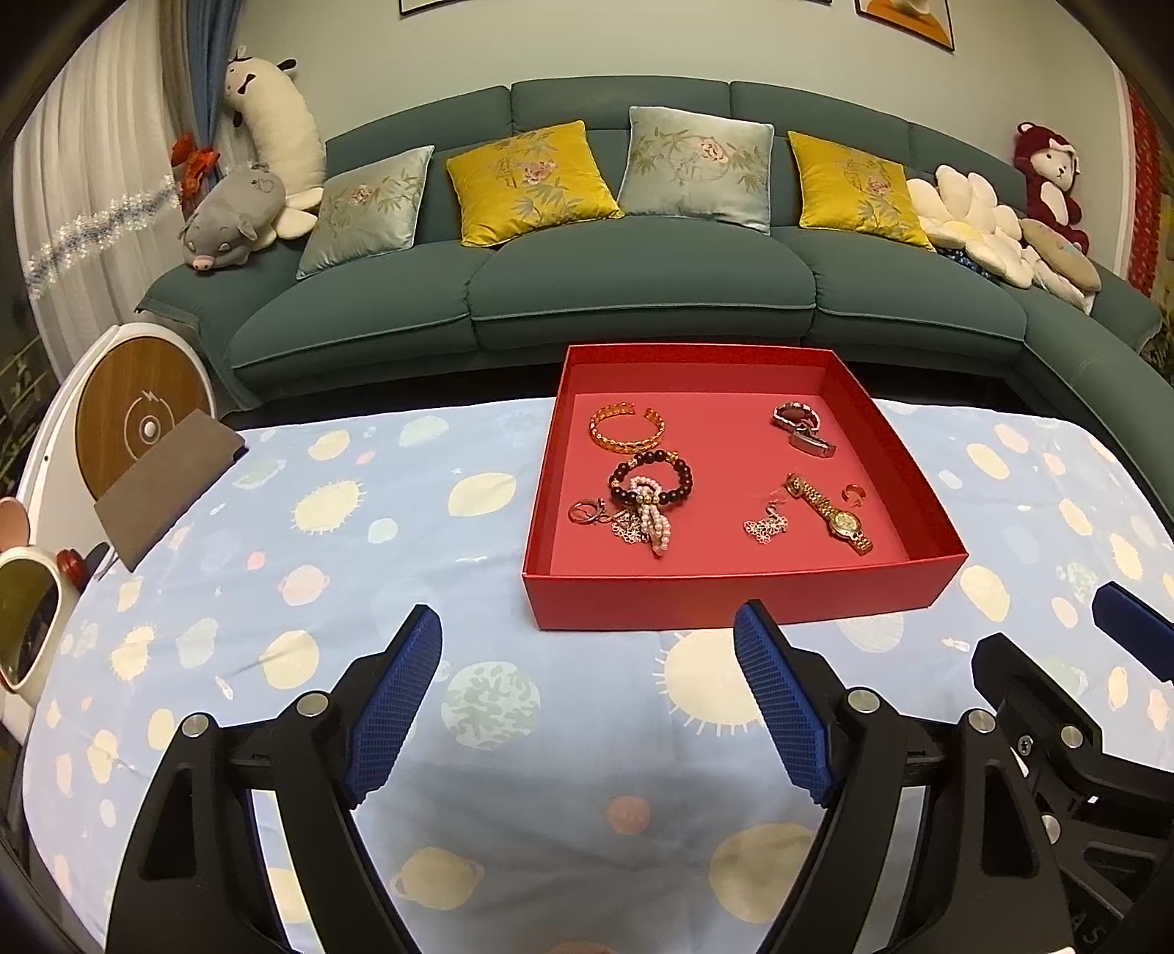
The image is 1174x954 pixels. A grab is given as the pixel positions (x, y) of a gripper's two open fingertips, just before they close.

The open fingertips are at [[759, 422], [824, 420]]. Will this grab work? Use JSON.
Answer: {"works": true}

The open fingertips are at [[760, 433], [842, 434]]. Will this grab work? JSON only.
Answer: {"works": false, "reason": "blocked"}

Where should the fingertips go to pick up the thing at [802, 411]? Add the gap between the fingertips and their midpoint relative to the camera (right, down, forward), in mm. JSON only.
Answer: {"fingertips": [[778, 433], [825, 431]], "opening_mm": 45, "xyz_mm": [172, -49, 337]}

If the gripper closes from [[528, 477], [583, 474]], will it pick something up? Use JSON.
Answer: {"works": true}

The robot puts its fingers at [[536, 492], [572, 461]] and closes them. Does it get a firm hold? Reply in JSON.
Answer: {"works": false, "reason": "slips"}

